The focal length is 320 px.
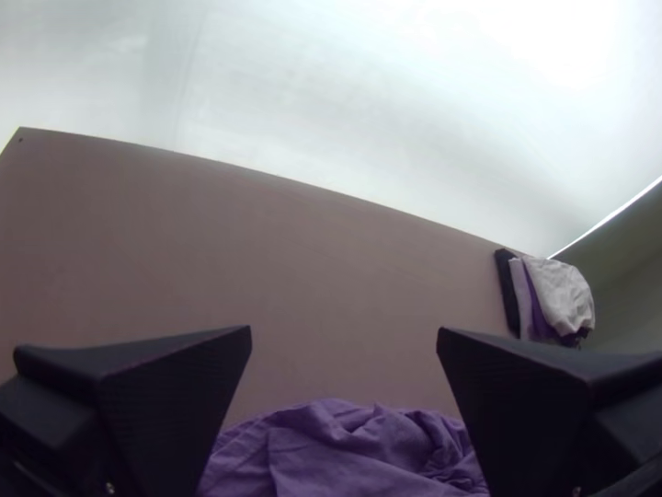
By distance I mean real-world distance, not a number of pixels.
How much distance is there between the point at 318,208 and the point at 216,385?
37.3 centimetres

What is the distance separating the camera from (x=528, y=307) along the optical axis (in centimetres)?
50.9

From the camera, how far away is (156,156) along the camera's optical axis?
1.176ft

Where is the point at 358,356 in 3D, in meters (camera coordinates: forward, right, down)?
(0.352, 0.031, 0.125)

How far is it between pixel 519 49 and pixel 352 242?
0.43 m

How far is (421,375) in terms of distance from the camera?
377mm

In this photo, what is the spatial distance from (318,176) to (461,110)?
29.9cm

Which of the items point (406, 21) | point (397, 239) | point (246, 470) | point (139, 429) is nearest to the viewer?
point (139, 429)

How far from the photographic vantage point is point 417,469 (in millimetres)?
275

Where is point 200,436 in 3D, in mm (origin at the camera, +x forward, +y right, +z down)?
(70, -36, 51)

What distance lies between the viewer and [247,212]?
0.38 metres

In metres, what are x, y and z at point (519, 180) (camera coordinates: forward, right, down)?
(0.658, 0.455, -0.166)

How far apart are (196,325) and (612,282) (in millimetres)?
1348

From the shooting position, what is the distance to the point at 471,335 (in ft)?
0.28

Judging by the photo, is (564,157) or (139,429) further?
(564,157)

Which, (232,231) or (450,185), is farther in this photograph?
(450,185)

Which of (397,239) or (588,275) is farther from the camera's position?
(588,275)

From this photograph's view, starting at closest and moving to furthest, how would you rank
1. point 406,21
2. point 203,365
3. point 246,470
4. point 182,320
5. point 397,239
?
point 203,365 < point 246,470 < point 182,320 < point 406,21 < point 397,239

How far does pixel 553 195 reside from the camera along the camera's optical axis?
709mm

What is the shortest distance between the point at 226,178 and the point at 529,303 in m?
0.56

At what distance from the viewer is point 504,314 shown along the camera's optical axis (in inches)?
20.89

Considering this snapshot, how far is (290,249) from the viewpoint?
0.39 meters

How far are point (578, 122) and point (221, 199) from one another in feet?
2.35
